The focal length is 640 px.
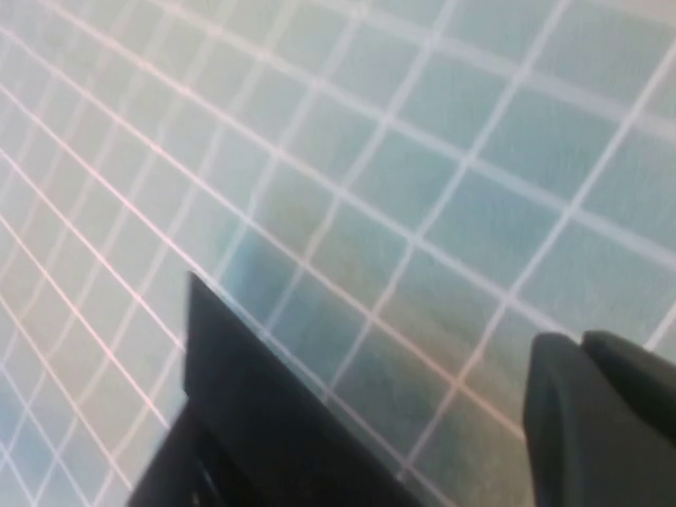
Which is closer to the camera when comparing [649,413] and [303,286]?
[649,413]

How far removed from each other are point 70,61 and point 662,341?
0.443m

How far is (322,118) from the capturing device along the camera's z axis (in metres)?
0.330

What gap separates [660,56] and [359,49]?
0.465 feet

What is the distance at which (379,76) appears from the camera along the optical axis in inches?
12.42

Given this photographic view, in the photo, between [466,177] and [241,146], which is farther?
[241,146]

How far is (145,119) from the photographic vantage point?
0.417 m

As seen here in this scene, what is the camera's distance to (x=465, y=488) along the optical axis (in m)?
0.252

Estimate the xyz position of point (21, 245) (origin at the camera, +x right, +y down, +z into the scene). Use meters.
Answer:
(-0.232, -0.016, 0.478)

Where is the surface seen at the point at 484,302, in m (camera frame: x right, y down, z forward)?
(0.060, 0.014, 0.260)

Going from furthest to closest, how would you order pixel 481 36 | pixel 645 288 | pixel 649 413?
pixel 481 36
pixel 645 288
pixel 649 413

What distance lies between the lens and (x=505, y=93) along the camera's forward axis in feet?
0.904

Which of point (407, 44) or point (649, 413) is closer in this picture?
point (649, 413)

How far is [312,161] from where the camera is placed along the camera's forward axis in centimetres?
32.8

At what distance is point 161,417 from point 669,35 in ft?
1.001

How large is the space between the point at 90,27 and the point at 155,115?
12.1 cm

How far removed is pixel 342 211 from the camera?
1.020 feet

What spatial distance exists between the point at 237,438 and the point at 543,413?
186 mm

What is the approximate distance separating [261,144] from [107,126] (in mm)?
148

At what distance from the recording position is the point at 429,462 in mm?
262

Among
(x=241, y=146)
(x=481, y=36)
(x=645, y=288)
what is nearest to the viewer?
(x=645, y=288)

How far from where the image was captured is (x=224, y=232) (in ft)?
1.164

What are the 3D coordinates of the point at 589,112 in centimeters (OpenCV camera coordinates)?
(10.0, -6.1, 25.4)
